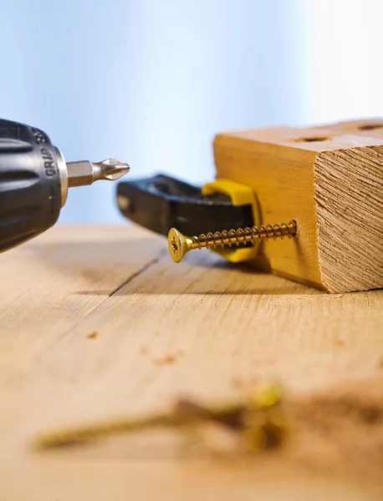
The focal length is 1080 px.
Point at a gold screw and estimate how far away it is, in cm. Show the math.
Pixel: (226, 237)
Opposite edges: (169, 245), (296, 227)
Apparent size = sqrt((296 - 169)^2 + (245 - 227)^2) = 128 px
Physical size ≈ 3.7 cm
Distance from the camera = focal length * physical size / apparent size = 1080 * 3.7 / 128 = 31.2 cm
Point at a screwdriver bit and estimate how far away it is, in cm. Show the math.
Pixel: (94, 171)
Opposite edges: (68, 174), (128, 167)
Apparent size = sqrt((128 - 68)^2 + (174 - 167)^2) = 60 px
Physical size ≈ 1.7 cm
Distance from the camera = focal length * physical size / apparent size = 1080 * 1.7 / 60 = 30.6 cm
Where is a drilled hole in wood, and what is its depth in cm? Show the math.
Pixel: (311, 139)
Opposite edges: (294, 140), (329, 138)
Apparent size = sqrt((329 - 294)^2 + (140 - 138)^2) = 35 px
Physical size ≈ 1.1 cm
Distance from the camera = focal length * physical size / apparent size = 1080 * 1.1 / 35 = 33.9 cm
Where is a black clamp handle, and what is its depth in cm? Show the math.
Pixel: (179, 206)
Opposite edges: (117, 196), (251, 220)
Apparent size = sqrt((251 - 117)^2 + (220 - 196)^2) = 136 px
Physical size ≈ 4.4 cm
Distance from the camera = focal length * physical size / apparent size = 1080 * 4.4 / 136 = 34.9 cm
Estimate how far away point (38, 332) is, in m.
0.280
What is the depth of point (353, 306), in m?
0.294
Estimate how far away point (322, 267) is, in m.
0.305
